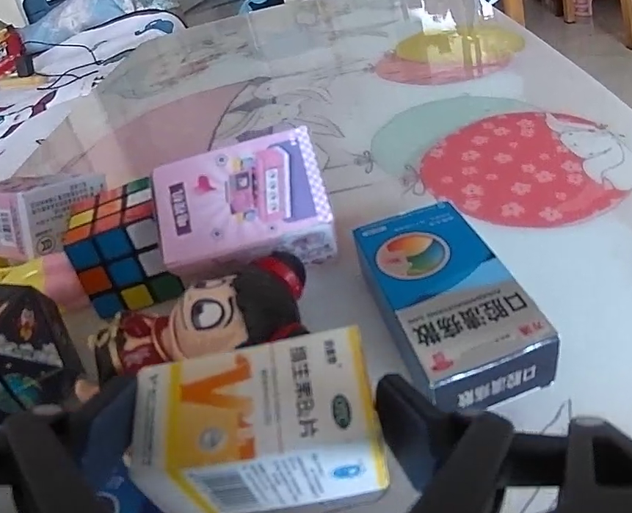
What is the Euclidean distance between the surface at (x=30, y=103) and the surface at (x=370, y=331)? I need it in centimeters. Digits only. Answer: 119.5
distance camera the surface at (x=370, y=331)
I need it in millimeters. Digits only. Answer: 218
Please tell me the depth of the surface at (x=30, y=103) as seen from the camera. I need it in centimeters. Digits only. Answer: 111.9
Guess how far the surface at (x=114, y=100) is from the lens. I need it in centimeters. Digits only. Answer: 61.3
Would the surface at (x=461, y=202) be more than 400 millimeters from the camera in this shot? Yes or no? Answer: no
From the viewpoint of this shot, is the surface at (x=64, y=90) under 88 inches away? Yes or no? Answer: yes
